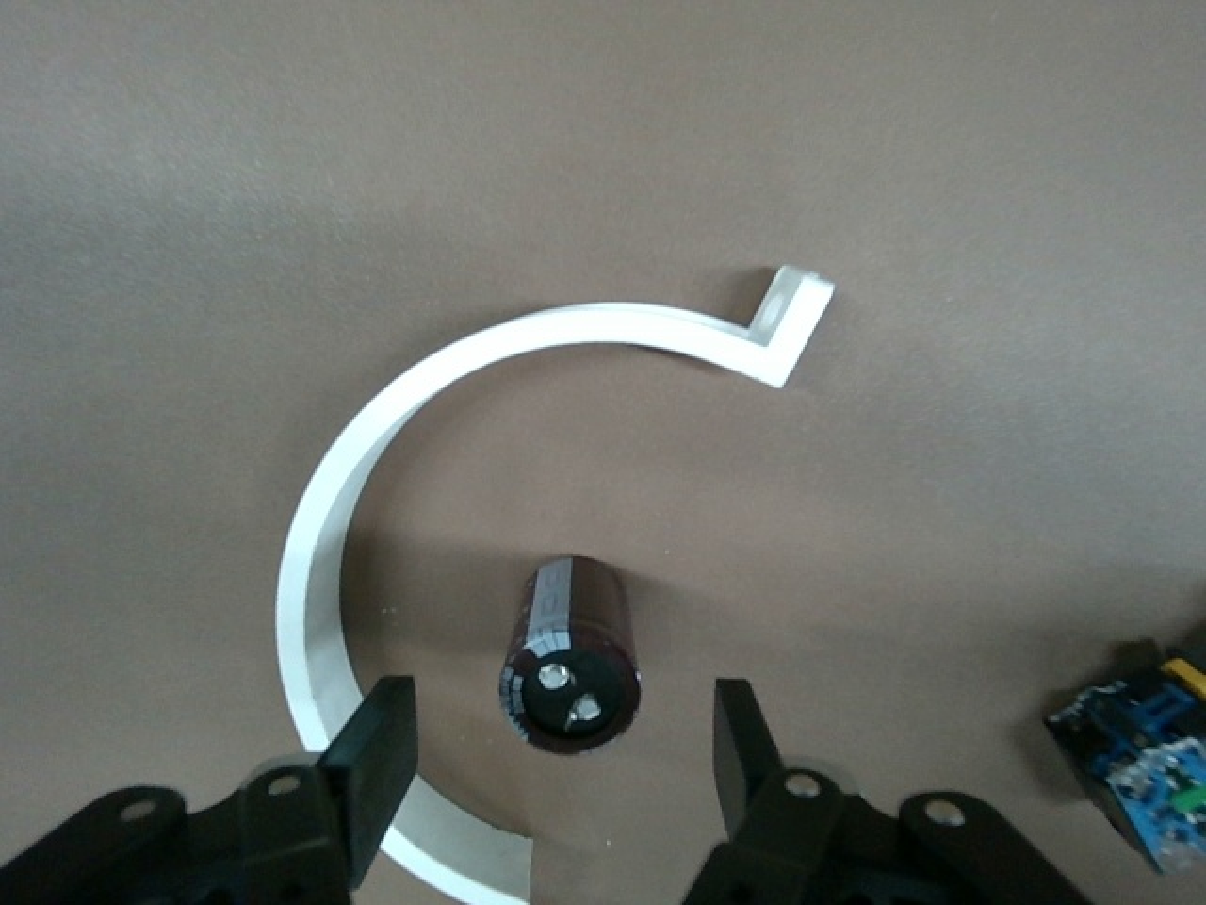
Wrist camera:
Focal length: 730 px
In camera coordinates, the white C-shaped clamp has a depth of 7 in.
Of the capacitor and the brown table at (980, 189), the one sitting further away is the brown table.
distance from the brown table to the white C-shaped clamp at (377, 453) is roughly 6 in
